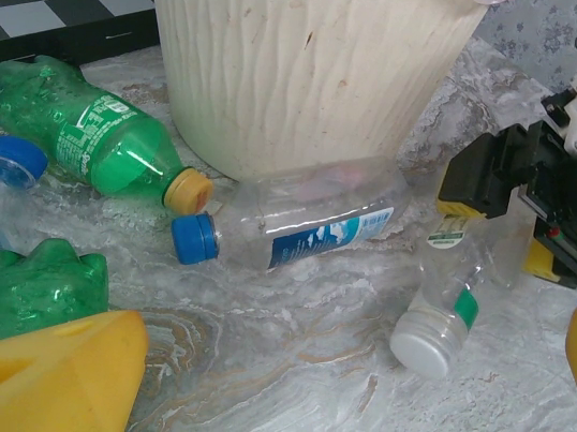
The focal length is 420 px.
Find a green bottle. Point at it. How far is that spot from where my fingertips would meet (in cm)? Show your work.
Where the fingertips would meet: pixel (354, 333), depth ≈ 9.3 cm
Green bottle: pixel (103, 139), depth ≈ 26.2 cm
Ahead = object depth - fingertip depth = 26.2 - 9.3 = 16.9 cm
Right of the fingertips ≈ -15.5 cm
Down from the fingertips ≈ -5.7 cm
Total distance = √(ahead² + right² + down²) = √(16.9² + (-15.5)² + (-5.7)²) = 23.6 cm
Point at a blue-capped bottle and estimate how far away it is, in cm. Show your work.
Position in the image: (284, 218)
Opposite edges: (175, 245), (408, 187)
Apparent size = √((408 - 175)² + (245 - 187)²) = 240 px
True size ≈ 16.2 cm
Distance = focal length · true size / apparent size = 420 · 16.2 / 240 = 28.4 cm
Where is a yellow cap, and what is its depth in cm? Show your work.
Position in the image: (189, 191)
Opposite edges: (176, 212), (201, 174)
Apparent size = √((201 - 176)² + (212 - 174)²) = 45 px
True size ≈ 2.9 cm
Distance = focal length · true size / apparent size = 420 · 2.9 / 45 = 27.1 cm
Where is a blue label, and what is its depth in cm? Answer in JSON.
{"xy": [308, 243], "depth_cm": 27.5}
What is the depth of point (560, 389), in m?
0.297
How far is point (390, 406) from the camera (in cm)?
26.0
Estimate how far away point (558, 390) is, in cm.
29.6
